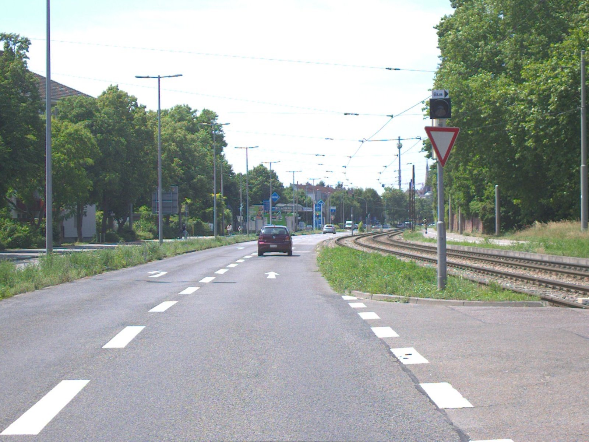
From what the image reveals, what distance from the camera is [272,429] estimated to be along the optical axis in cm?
911

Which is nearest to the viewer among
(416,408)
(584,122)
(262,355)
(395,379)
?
(416,408)

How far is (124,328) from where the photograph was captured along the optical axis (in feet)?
60.4

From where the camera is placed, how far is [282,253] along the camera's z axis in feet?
196

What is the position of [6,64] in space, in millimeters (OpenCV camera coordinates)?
(-18084, -9751, 78852)

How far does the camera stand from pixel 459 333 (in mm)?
16493

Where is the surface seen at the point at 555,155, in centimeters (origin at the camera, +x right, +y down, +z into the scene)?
(1628, -408, 7900)

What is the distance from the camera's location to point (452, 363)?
13.0 meters

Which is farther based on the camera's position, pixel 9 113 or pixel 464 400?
pixel 9 113

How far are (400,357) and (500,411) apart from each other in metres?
4.04

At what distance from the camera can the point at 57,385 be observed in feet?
38.5

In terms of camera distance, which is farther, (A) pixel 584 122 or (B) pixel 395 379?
(A) pixel 584 122

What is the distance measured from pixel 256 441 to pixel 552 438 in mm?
1988

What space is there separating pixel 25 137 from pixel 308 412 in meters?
68.0

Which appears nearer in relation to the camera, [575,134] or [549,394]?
[549,394]

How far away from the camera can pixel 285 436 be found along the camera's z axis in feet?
28.9

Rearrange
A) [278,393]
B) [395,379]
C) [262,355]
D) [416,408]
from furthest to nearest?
[262,355] → [395,379] → [278,393] → [416,408]

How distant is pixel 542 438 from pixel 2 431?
150 inches

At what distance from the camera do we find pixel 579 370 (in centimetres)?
1198

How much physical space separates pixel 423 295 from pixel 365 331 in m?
6.14

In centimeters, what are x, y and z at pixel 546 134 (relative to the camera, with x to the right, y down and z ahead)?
(1571, -533, 7878)

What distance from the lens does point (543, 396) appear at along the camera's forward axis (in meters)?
10.4

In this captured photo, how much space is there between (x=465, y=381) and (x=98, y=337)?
22.8 ft
